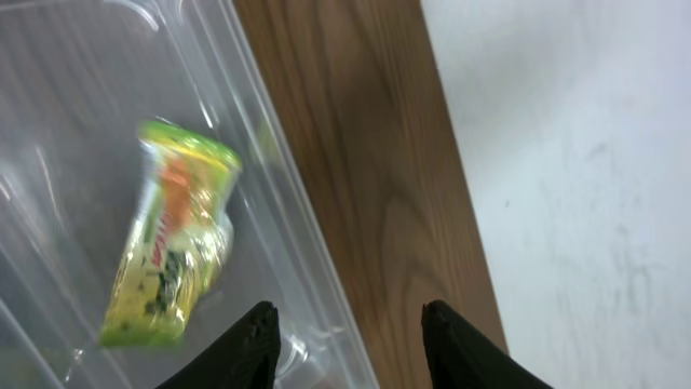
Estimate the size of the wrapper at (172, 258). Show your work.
Real size ~ 13.5 cm
Edge pixels: (155, 345), (197, 135)
Size in the image = sqrt((197 - 155)**2 + (345 - 135)**2) = 214 px
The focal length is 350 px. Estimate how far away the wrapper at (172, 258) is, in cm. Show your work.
Depth = focal length * real size / size in the image = 350 * 13.5 / 214 = 22.1 cm
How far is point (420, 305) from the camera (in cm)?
36.1
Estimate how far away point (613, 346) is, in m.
0.316
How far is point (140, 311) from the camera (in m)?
0.206
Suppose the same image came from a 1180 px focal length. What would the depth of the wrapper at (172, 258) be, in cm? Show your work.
Depth = focal length * real size / size in the image = 1180 * 13.5 / 214 = 74.4 cm
